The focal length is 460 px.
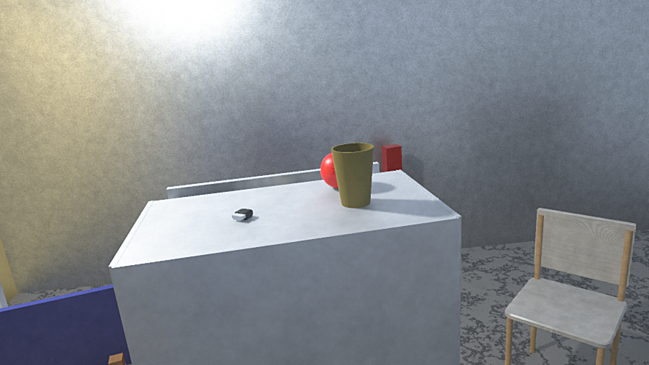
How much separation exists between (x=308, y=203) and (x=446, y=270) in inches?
9.28

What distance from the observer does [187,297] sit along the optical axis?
23.53 inches

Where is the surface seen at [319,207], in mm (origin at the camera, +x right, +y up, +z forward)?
(-7, -39, 718)

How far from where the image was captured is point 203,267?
59.0cm

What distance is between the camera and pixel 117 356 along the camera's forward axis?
1.166 meters

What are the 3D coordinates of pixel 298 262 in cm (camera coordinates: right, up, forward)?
(-3.4, -10.7, 61.1)

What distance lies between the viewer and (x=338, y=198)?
75.0 cm

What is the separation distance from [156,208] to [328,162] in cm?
30.1

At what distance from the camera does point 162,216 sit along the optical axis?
28.90 inches

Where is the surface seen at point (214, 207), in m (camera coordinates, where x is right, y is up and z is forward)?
(-0.183, -0.041, 0.758)

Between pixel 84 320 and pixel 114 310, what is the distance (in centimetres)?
7.8

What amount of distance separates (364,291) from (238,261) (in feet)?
0.591

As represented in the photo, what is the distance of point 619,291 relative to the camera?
216.4cm

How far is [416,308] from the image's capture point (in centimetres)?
66.3

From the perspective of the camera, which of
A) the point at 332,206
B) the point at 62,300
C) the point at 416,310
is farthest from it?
the point at 62,300

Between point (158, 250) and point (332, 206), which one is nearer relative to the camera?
point (158, 250)

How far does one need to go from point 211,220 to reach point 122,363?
69.1cm

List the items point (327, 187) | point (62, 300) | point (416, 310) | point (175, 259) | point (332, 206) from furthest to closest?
point (62, 300) > point (327, 187) > point (332, 206) > point (416, 310) > point (175, 259)

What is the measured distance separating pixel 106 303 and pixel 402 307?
0.920 metres

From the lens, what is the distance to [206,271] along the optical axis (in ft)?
1.943

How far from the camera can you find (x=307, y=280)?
62.0cm

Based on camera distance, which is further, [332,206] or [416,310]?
[332,206]
